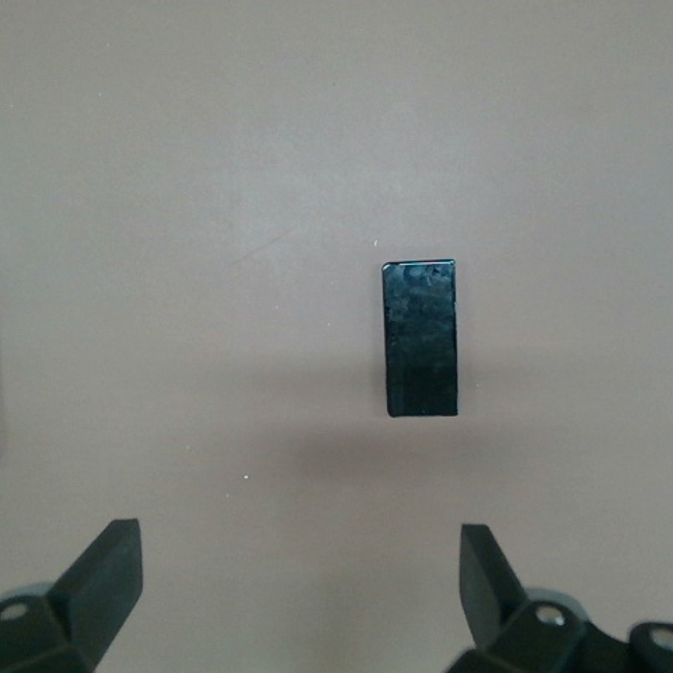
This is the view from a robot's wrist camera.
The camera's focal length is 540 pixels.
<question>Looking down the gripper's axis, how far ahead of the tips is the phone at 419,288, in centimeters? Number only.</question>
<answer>38.4</answer>
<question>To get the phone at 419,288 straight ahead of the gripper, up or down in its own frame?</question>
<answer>up</answer>
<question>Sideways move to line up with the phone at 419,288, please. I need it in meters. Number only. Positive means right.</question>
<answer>+0.092</answer>
